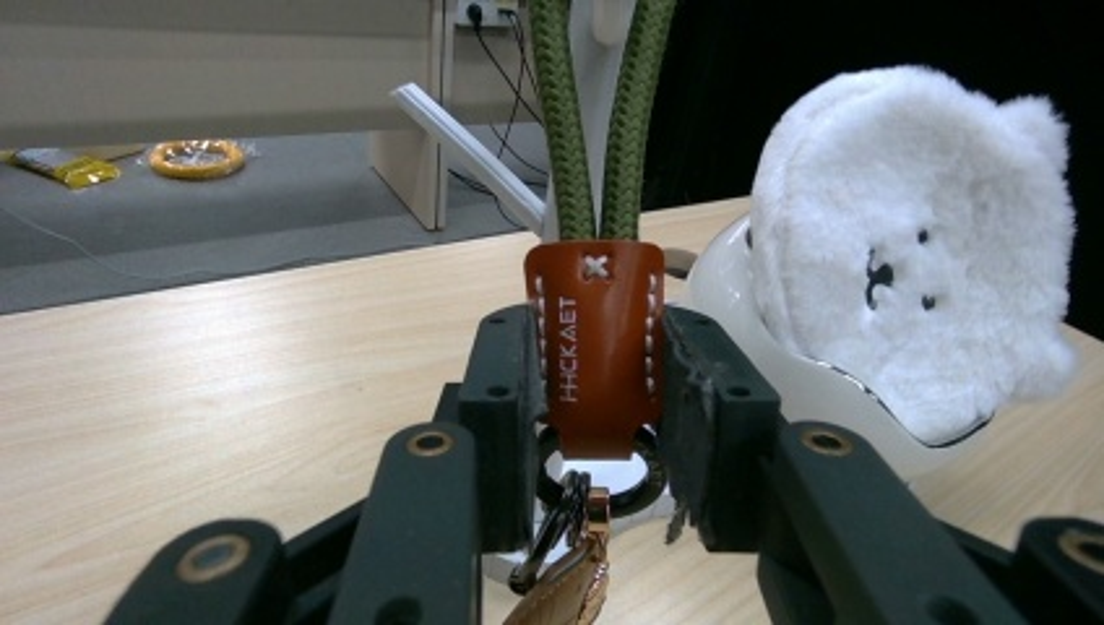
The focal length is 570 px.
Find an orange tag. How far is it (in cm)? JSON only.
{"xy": [592, 279], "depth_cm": 9.6}
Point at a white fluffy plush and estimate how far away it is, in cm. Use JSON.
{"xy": [910, 178], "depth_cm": 21.3}
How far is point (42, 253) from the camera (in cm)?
134.0
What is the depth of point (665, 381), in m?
0.096
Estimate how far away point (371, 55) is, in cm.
134.3
